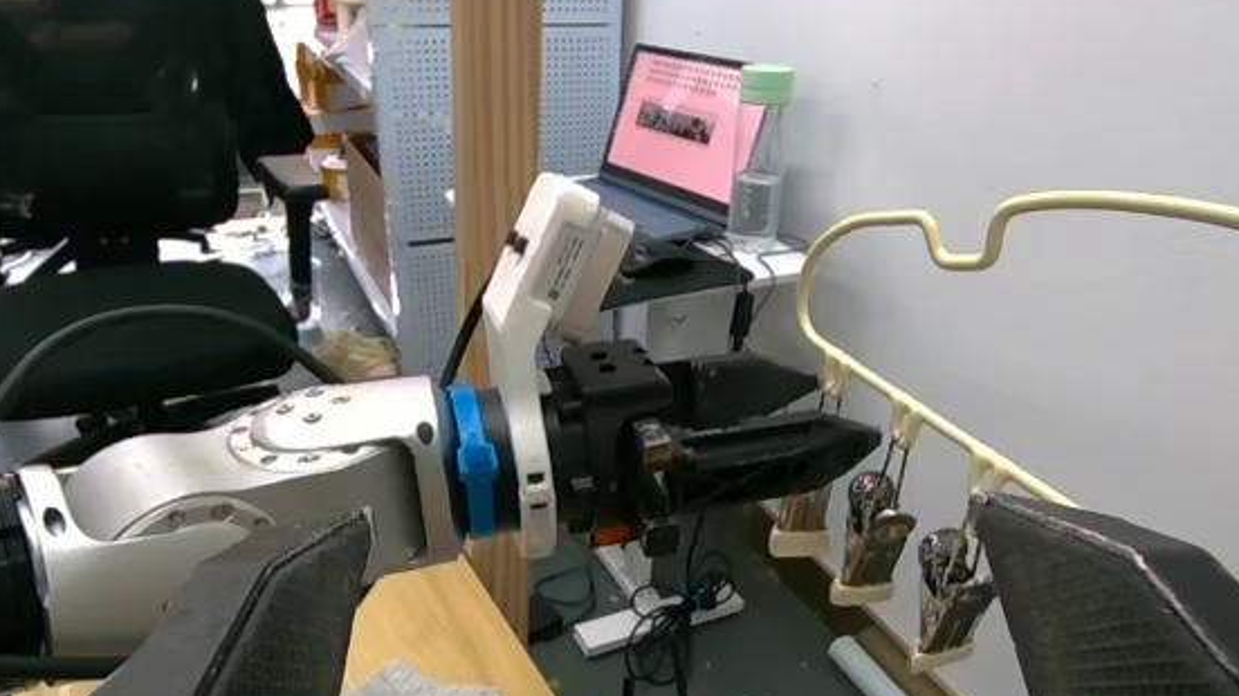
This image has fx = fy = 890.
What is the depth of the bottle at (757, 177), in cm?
123.9
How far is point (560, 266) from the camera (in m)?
0.263
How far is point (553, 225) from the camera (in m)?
0.256
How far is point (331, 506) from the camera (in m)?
0.260
